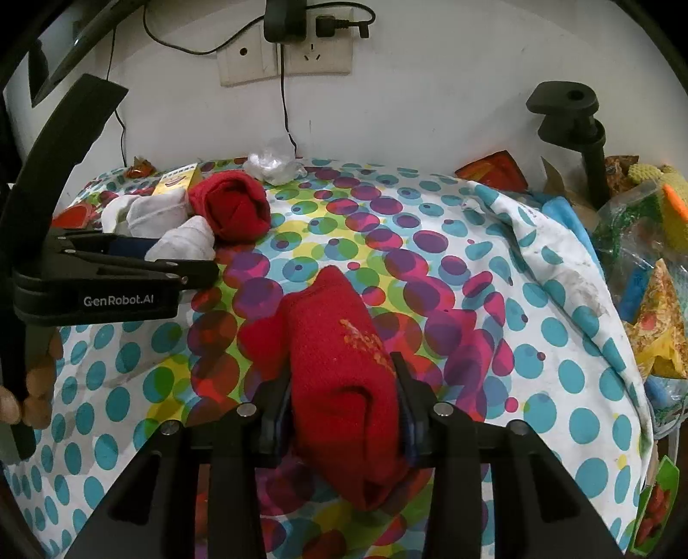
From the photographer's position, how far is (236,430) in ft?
0.214

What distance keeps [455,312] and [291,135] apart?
0.288m

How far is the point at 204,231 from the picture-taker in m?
0.175

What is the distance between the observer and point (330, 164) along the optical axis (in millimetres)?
295

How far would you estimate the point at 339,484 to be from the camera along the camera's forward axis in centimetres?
7.3

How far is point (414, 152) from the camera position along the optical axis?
0.910 ft

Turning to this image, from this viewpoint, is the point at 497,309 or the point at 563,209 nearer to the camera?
the point at 497,309

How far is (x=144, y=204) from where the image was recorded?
6.73 inches

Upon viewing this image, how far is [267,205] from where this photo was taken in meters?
0.194

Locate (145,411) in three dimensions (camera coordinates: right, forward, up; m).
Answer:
(-0.115, 0.111, -0.070)

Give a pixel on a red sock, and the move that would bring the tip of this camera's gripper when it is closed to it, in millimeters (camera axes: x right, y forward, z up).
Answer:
(340, 387), offset (-2, -56, 9)

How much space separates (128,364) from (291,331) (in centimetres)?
12.9

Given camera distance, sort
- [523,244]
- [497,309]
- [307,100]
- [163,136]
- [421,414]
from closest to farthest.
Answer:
[421,414]
[497,309]
[523,244]
[307,100]
[163,136]

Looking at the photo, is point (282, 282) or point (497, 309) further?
point (282, 282)

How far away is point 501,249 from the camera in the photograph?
0.581 ft

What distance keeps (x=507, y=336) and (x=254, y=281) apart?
0.171 meters

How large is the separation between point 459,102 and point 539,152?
118 mm

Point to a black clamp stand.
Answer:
(576, 129)

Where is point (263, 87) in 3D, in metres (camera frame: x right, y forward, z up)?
(-0.098, 0.243, 0.251)

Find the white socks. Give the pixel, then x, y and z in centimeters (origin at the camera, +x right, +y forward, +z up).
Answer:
(181,241), at (-11.4, 15.9, 3.5)
